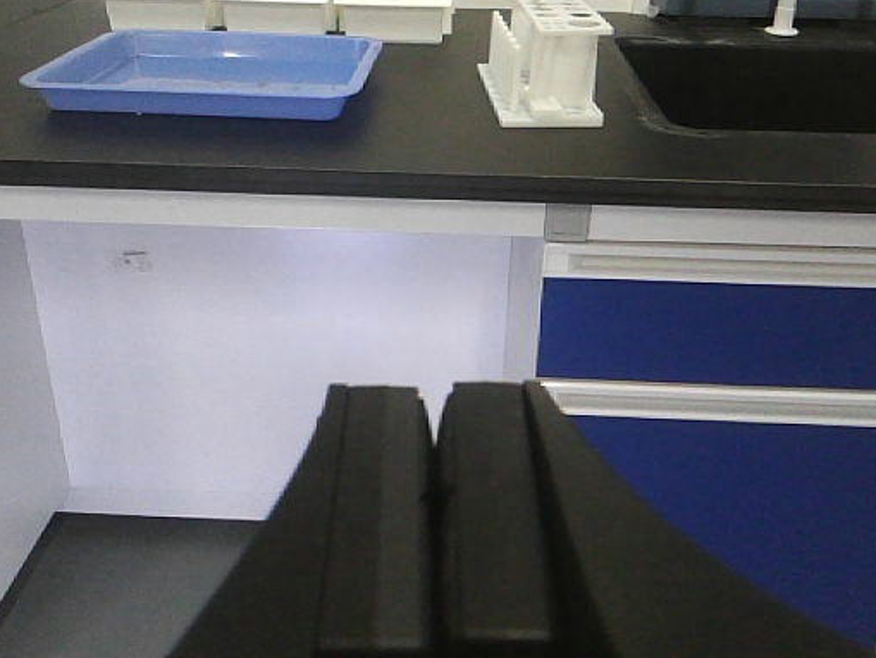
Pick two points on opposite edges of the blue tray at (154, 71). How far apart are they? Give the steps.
Real size ≈ 33.1 cm
Edge pixels: (39, 67), (364, 79)
Apparent size = √((364 - 39)² + (79 - 67)²) = 325 px
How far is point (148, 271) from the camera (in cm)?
118.9
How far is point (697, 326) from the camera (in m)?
0.787
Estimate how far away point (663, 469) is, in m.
0.851
